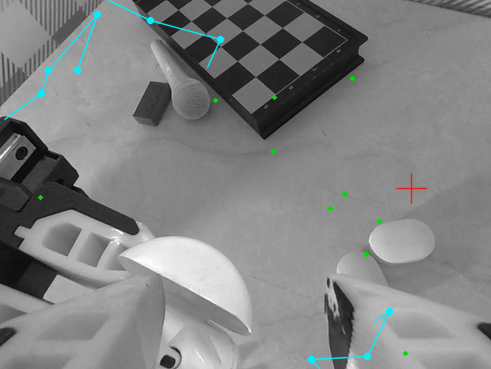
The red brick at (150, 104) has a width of 38 millimeters.
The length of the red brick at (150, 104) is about 69 millimeters.
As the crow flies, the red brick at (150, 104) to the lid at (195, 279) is 414 millimeters.
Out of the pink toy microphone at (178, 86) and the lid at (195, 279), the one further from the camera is the pink toy microphone.
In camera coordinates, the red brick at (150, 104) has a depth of 475 millimeters.
